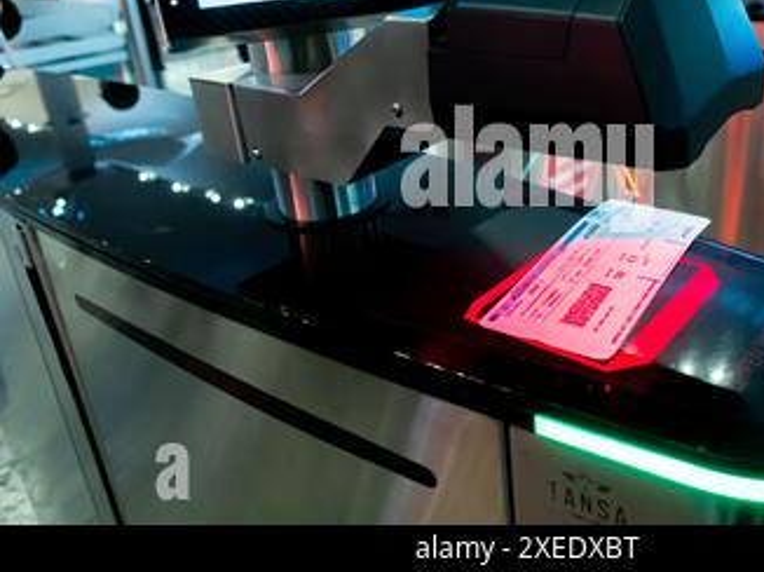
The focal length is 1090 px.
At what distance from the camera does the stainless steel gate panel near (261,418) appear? Approx. 32.7 inches.
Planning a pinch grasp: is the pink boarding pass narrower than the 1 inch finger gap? Nope.
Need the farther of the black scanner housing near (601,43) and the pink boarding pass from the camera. The pink boarding pass.
